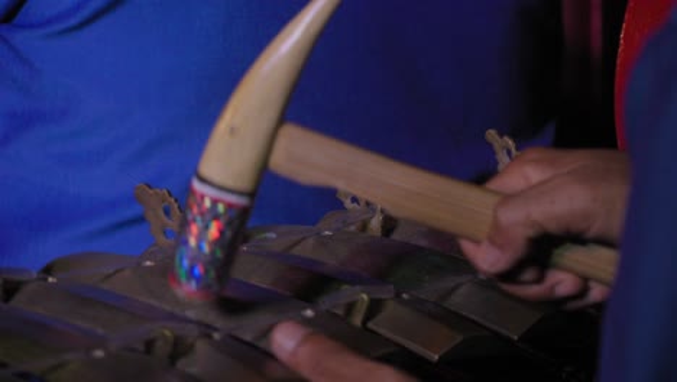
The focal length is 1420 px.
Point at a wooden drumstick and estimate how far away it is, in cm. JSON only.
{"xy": [411, 193], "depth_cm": 84.0}
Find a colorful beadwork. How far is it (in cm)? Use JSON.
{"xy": [209, 238], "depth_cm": 80.2}
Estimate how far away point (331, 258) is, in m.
0.995
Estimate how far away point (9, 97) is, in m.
1.097
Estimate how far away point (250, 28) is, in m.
1.111
